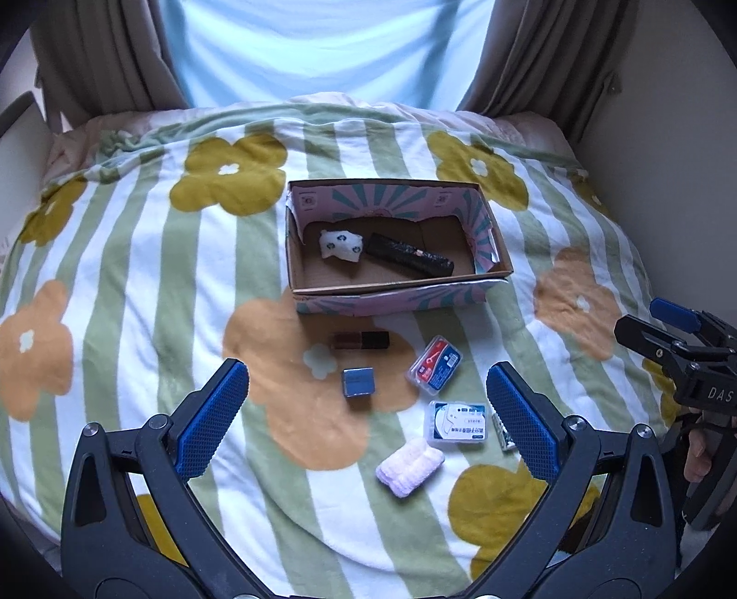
**Question:** What distance is pixel (427, 242) from the camera at? Reply in plain English.
**Answer:** It's about 52.4 cm away.

**Question:** Determine the distance from pixel (203, 411) to pixel (214, 310). Reply in plain English.
**Answer:** Roughly 38.5 cm.

**Question:** I'd like to know which is nearer the camera: pixel (206, 152) or pixel (203, 411). Reply in plain English.
**Answer:** Pixel (203, 411), I think.

**Question:** Could you estimate how far pixel (495, 242) is from the camera? Reply in plain English.
**Answer:** About 45.4 cm from the camera.

**Question:** depth of pixel (419, 158)
Reply in plain English.
**Answer:** The depth is 61.3 cm.

**Question:** What depth would a depth sensor at the camera report for pixel (214, 310)? Reply in plain English.
**Answer:** Its depth is about 40.8 cm.

**Question:** From pixel (206, 152), how far is pixel (345, 118)? Reply in plain English.
**Answer:** Roughly 35.4 cm.

**Question:** Let me know the depth of pixel (345, 118). Reply in plain English.
**Answer:** Roughly 62.5 cm.

